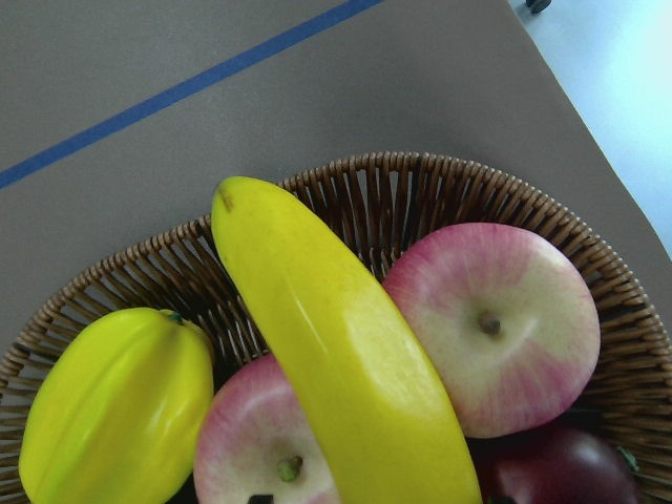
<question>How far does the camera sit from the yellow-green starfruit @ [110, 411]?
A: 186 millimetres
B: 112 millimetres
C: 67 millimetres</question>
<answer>A</answer>
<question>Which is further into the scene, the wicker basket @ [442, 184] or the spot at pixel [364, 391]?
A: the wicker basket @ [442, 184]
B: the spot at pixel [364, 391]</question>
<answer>A</answer>
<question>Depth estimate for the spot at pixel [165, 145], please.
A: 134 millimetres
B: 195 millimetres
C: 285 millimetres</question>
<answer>C</answer>
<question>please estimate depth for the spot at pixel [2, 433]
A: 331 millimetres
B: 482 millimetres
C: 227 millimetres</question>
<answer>C</answer>
